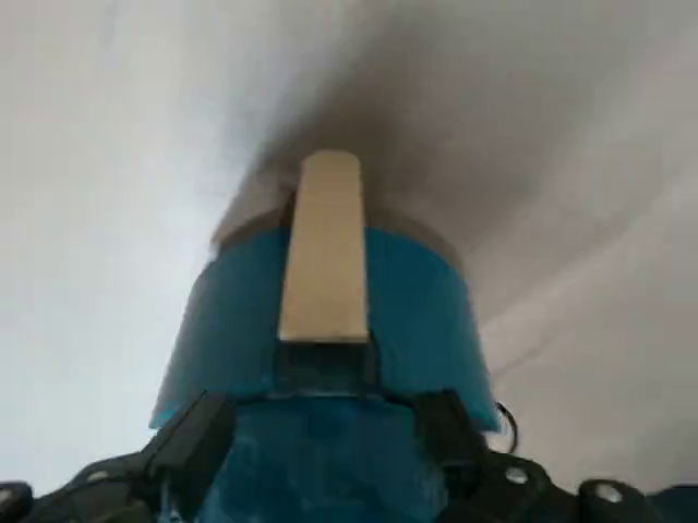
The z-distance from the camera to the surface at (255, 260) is 25 centimetres.
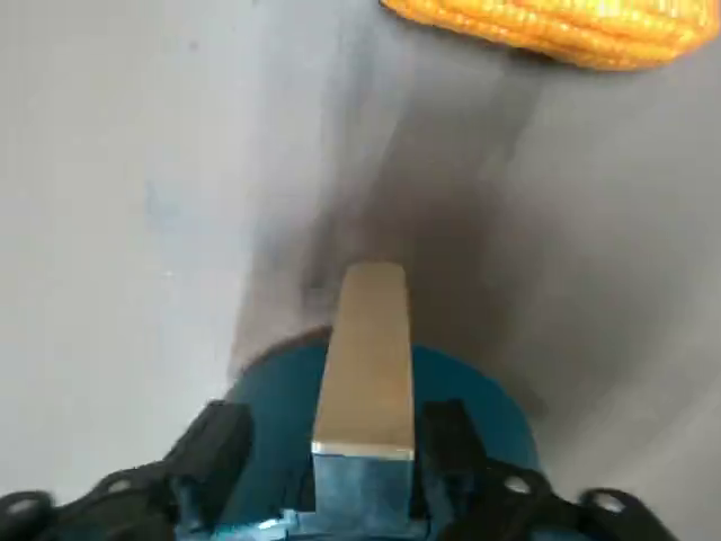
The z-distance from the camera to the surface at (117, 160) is 22 centimetres.
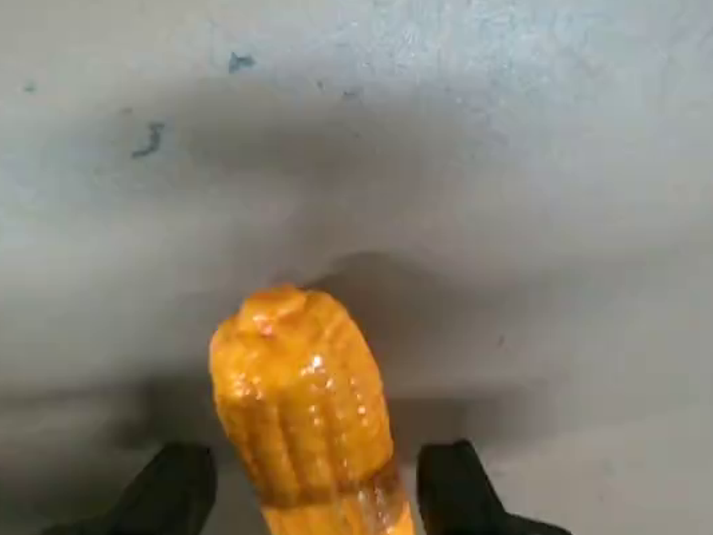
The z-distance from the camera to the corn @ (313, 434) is 13 centimetres.
